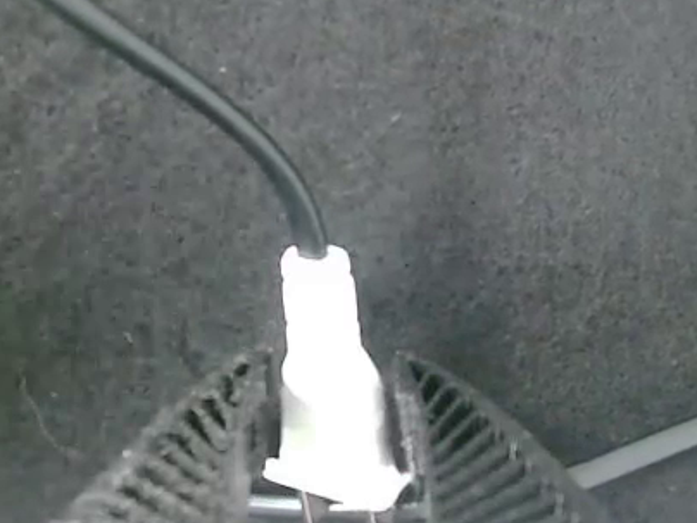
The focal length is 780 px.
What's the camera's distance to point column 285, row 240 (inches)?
6 in
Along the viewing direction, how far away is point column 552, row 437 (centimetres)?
14 cm
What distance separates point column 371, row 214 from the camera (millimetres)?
142 mm
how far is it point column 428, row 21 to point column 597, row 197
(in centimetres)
4 cm
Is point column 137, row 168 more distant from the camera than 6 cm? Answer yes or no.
Yes
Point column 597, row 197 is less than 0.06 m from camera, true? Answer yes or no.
No
